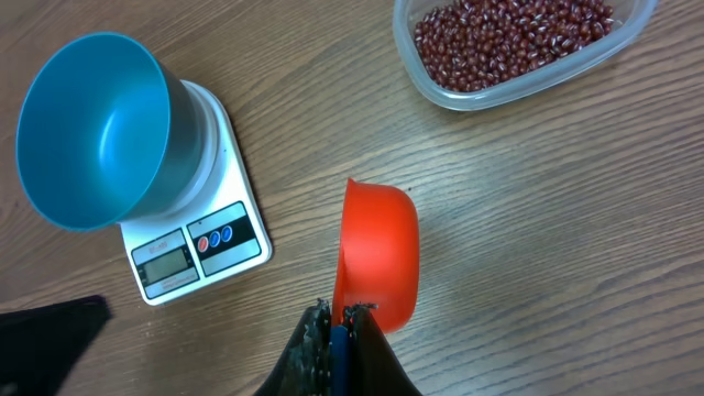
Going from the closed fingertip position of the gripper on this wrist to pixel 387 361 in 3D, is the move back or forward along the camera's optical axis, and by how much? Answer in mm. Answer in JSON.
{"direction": "back", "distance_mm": 30}

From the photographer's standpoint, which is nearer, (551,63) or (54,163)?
(551,63)

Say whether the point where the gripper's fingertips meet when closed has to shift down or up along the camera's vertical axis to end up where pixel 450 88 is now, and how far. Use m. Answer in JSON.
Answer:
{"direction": "up", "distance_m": 0.117}

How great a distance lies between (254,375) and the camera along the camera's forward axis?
0.34 metres

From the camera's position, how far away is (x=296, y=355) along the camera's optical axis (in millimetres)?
65

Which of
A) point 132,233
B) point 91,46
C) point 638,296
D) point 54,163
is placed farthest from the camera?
point 132,233

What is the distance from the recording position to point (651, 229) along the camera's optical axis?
0.27 metres

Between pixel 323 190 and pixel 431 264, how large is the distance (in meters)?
0.12

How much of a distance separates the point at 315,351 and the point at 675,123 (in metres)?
0.34

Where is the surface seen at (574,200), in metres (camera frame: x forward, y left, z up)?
(0.285, -0.181, -0.004)

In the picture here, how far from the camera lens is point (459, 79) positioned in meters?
0.27

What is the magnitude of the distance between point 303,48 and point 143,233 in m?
0.25

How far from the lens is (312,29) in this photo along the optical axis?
365 mm

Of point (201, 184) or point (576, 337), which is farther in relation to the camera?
point (201, 184)

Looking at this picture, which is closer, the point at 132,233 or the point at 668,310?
the point at 668,310

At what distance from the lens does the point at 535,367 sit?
280 millimetres

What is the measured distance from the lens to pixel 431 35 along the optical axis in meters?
0.29

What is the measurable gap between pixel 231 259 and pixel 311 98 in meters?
0.18

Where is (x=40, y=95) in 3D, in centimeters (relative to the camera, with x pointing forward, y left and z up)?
(32.0, 27.9, 9.2)

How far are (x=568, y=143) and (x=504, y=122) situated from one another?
52 mm

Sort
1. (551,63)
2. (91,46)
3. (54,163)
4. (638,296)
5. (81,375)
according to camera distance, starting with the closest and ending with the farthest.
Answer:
(551,63)
(638,296)
(91,46)
(54,163)
(81,375)

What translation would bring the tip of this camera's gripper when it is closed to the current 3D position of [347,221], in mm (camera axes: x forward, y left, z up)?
(36, 0, 26)

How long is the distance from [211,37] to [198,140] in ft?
0.49

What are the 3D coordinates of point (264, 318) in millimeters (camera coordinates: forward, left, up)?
(347, 82, -119)

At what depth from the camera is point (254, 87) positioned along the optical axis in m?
0.38

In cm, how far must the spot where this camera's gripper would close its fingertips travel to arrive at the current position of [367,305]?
3.0

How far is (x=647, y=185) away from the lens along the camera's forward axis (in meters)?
0.27
